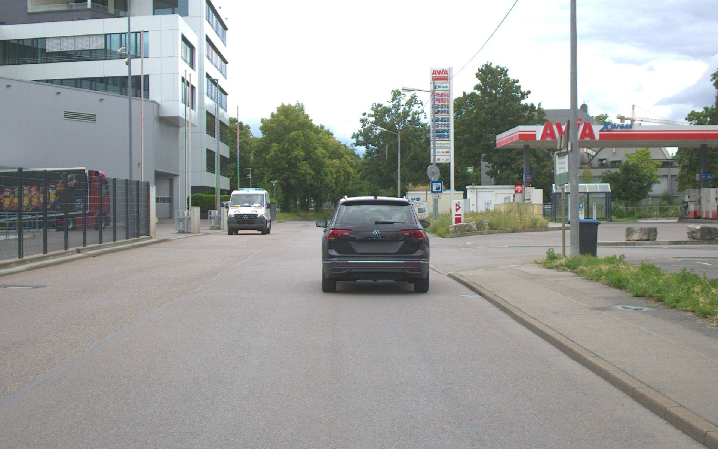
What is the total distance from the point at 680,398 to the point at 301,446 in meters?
3.28

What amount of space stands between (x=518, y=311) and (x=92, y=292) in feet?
25.5

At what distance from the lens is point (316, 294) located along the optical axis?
2138cm

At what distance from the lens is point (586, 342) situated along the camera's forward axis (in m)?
13.6

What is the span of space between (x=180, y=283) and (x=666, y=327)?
11758 mm

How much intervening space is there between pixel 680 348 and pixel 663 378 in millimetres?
1970

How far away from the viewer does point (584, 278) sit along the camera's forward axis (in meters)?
23.5

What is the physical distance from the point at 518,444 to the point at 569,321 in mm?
7732

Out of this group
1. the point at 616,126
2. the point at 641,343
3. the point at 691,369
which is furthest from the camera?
the point at 616,126

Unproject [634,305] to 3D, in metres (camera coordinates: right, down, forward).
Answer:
(3.92, 1.19, 18.07)

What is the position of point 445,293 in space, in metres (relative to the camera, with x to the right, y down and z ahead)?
(1.52, 1.25, 21.79)

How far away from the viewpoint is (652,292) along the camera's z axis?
1906 centimetres

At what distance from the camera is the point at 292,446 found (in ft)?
26.8

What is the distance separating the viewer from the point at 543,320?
53.0 ft

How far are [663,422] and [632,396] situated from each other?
3.77ft

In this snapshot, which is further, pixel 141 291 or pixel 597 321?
pixel 141 291

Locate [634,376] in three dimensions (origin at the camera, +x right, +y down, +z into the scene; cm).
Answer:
(238, 134, 1098)

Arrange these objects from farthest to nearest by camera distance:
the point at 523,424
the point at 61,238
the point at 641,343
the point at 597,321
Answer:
the point at 61,238
the point at 597,321
the point at 641,343
the point at 523,424

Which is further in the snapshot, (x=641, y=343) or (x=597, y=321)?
(x=597, y=321)

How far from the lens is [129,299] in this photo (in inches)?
796

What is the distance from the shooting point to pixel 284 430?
864cm

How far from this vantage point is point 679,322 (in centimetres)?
1540

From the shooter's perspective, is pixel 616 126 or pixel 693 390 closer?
pixel 693 390
